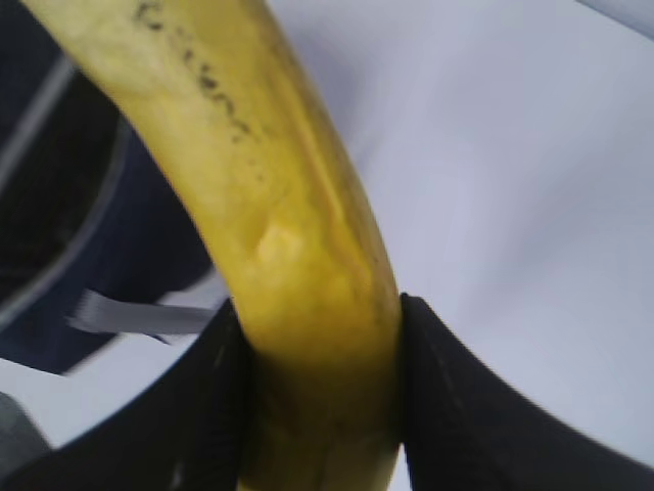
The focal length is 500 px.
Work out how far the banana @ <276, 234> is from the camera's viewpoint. Looks like 90 millimeters.
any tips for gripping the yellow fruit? Use a light grip force, since it's soft and bruises easily.
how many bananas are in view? just one
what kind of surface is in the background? a plain, pale whitish surface
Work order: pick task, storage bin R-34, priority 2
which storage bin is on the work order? The work order lists storage bin R-34.
